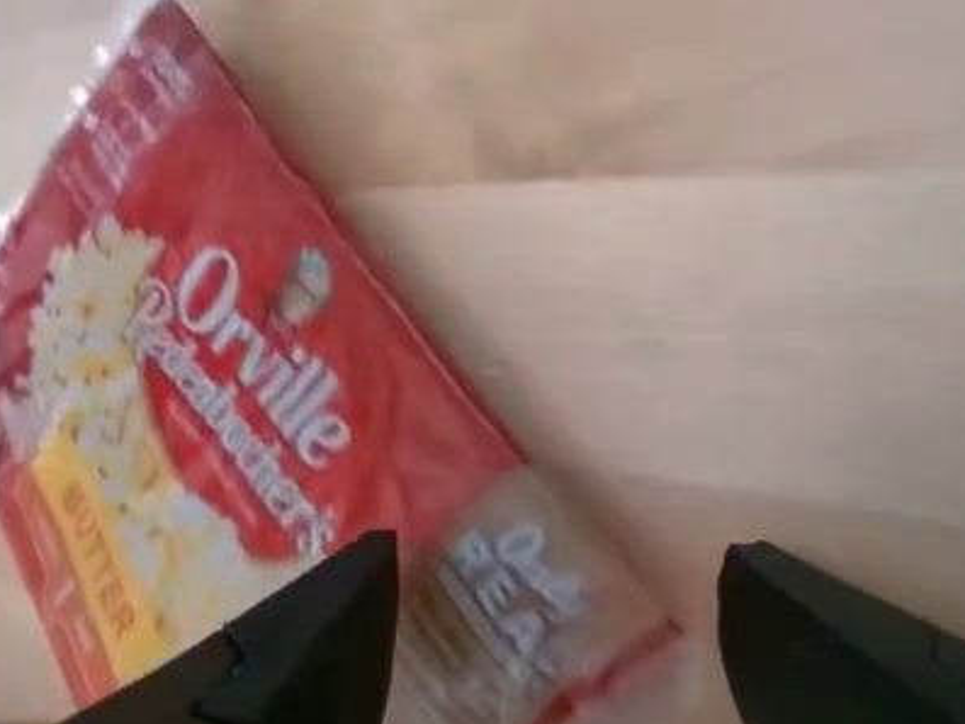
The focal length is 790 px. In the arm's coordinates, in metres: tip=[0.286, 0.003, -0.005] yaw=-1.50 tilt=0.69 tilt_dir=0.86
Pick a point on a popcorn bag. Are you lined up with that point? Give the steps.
Popcorn bag: at (215, 411)
Going straight down, the gripper lands at: (567, 565)
Offset right in the image ≈ -0.065 m
Offset up in the image ≈ 0.025 m
Image right, in the arm's axes = (cos(yaw), sin(yaw)) = (cos(-1.50), sin(-1.50)) = (0.071, -0.997)
Image up, in the arm's axes = (-sin(yaw), cos(yaw)) = (0.997, 0.071)
Move = offset right · image right + offset up · image up = -0.065 · (0.071, -0.997) + 0.025 · (0.997, 0.071) = (0.020, 0.067) m
Goal = tip + move = (0.286, 0.003) + (0.020, 0.067) = (0.306, 0.070) m
Length of the move = √(0.020² + 0.067²) = 0.070 m
Lined up (within 0.02 m)? 0.070 ≥ 0.02, so no
